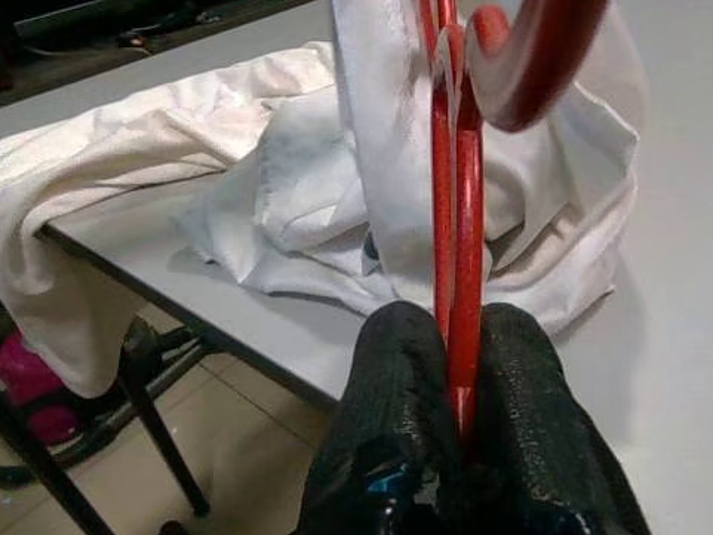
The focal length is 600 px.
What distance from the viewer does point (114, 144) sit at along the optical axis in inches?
17.13

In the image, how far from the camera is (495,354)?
7.4 cm

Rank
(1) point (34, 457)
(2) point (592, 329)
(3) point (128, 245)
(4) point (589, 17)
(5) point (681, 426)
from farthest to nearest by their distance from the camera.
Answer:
(1) point (34, 457) → (3) point (128, 245) → (2) point (592, 329) → (5) point (681, 426) → (4) point (589, 17)

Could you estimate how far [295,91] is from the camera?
20.96 inches

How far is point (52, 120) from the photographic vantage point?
647 mm

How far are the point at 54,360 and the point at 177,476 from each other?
530 millimetres

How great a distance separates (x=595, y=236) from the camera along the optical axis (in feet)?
0.82

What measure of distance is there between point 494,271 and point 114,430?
3.599 feet

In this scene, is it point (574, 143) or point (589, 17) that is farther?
point (574, 143)

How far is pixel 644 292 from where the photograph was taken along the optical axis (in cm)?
26.3

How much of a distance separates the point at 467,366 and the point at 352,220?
20.3 centimetres

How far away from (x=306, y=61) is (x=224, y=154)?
19.1 cm

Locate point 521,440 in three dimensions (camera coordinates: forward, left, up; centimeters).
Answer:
(6.1, -1.7, -1.8)

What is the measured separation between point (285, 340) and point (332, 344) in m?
0.03

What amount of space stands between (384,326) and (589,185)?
0.642ft

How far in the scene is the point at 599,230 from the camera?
250 millimetres

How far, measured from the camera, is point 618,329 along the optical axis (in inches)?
9.70

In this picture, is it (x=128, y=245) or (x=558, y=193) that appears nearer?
(x=558, y=193)

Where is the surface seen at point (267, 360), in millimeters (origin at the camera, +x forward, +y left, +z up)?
(273, 40, -43)

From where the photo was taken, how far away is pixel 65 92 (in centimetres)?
75.5

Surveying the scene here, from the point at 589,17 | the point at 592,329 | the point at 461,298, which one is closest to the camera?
the point at 589,17

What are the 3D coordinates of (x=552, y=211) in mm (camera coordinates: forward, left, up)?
(254, -85, 24)
